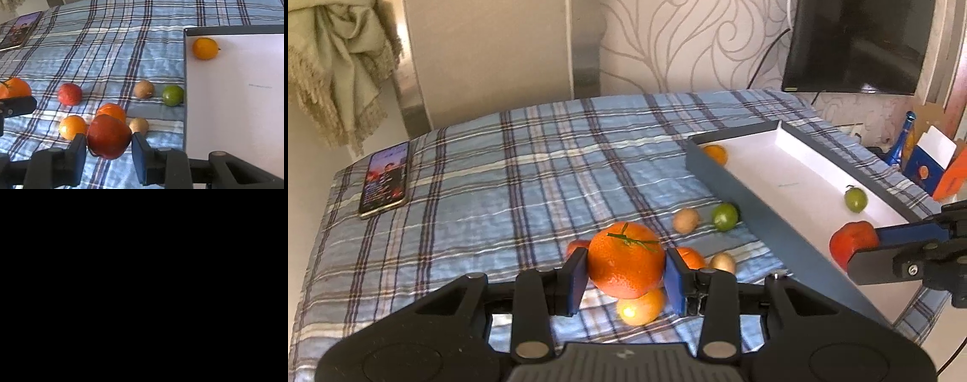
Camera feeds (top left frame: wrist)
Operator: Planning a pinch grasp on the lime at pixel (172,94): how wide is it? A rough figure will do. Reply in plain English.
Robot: The true width of the lime at pixel (172,94) is 0.03 m.
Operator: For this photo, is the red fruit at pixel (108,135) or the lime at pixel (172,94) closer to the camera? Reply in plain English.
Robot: Looking at the red fruit at pixel (108,135) and the lime at pixel (172,94), what sits nearer the lens is the red fruit.
